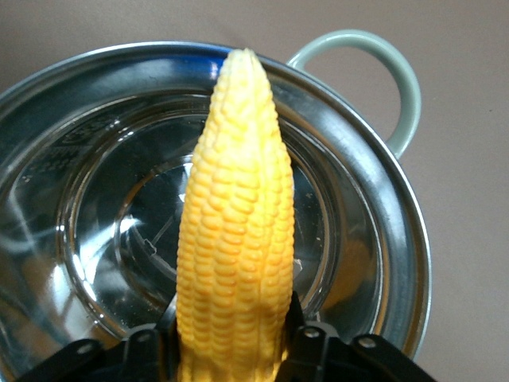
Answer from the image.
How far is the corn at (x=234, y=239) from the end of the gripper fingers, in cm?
approx. 6.6 cm
